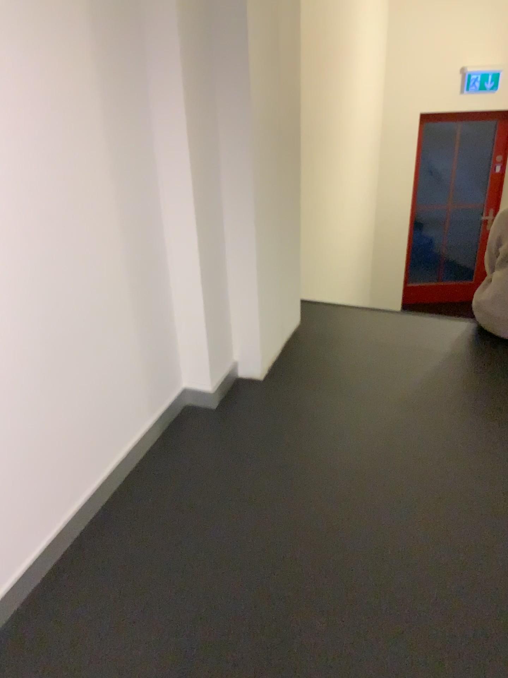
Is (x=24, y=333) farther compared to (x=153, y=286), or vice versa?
(x=153, y=286)

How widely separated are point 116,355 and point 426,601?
1.15 metres

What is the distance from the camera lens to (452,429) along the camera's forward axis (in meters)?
2.13

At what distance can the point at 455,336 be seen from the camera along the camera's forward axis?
2783mm

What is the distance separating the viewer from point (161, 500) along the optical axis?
1853 mm

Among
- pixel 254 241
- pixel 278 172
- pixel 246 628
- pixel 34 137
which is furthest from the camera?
pixel 278 172

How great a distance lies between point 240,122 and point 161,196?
43 centimetres

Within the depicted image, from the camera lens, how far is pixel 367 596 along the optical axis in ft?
4.97

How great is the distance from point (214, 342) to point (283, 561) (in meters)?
0.95

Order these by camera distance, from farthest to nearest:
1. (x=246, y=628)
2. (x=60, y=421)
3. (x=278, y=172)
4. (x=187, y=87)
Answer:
(x=278, y=172) → (x=187, y=87) → (x=60, y=421) → (x=246, y=628)

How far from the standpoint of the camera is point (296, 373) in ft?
8.27

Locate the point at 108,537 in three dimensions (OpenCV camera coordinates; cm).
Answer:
(-44, 62, 172)

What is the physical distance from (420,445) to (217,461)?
0.74 meters

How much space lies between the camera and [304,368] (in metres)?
2.56

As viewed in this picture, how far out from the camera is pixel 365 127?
4.60 metres

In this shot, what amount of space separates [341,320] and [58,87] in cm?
192

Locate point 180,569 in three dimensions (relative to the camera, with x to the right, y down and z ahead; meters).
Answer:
(-0.21, 0.67, 1.61)

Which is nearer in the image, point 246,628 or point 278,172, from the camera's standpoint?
point 246,628

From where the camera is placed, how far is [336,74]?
3859mm

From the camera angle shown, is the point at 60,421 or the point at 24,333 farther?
the point at 60,421

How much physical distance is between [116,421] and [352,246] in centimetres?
323

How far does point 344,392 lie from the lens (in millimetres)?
2389

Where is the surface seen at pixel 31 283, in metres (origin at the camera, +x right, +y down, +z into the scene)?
(-0.55, -0.12, 1.42)
